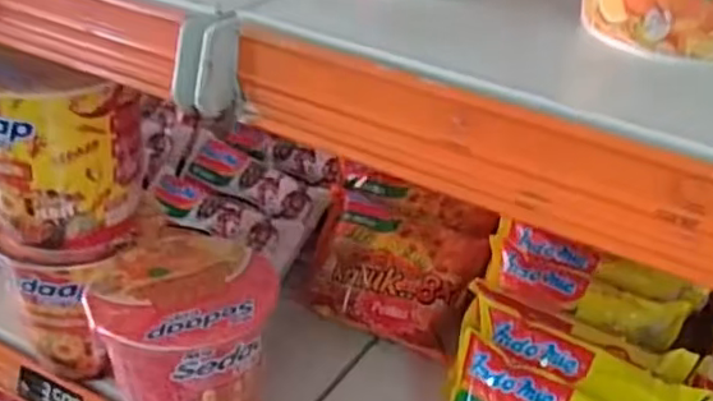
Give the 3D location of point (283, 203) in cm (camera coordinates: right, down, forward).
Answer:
(-6.0, 0.4, 61.9)

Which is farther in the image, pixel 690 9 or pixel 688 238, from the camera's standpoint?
pixel 690 9

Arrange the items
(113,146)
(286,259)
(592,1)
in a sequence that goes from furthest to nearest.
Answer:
(286,259)
(113,146)
(592,1)

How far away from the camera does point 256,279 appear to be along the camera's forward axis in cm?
45.0

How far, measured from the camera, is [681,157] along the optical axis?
22.4 cm

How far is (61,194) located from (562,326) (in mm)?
313

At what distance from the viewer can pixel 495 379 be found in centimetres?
41.6

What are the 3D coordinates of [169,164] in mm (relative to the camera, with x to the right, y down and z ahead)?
(-166, -31, 676)

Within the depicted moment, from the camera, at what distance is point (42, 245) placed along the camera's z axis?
1.521ft

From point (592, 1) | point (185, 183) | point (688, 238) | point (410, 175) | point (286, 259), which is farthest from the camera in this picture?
point (185, 183)

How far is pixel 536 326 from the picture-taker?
44.1 cm

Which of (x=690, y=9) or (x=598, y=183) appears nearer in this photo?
(x=598, y=183)

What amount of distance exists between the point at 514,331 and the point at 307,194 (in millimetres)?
244

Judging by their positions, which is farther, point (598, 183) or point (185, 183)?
point (185, 183)

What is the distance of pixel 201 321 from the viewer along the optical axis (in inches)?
16.40

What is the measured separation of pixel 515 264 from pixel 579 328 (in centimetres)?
7.5

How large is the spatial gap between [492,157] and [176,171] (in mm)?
466

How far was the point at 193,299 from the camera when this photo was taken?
436 millimetres

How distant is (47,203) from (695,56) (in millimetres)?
359

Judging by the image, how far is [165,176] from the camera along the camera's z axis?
655 millimetres

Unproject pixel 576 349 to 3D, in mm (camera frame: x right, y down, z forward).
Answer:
(132, 89, 428)

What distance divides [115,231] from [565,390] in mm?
300

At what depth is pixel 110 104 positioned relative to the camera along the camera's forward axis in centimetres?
43.0
